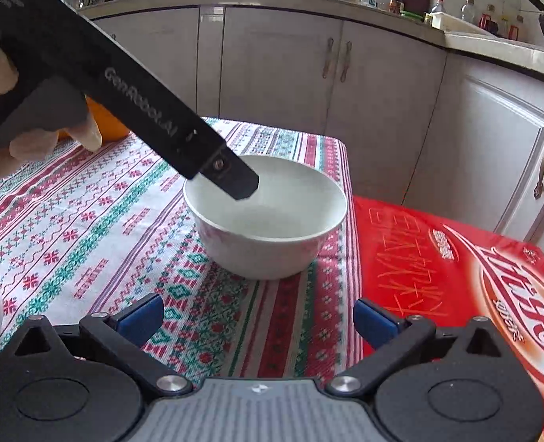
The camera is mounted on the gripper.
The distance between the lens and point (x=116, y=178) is 286 millimetres.
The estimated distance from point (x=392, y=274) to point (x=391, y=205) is 115 millimetres.
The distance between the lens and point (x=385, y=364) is 63 millimetres.
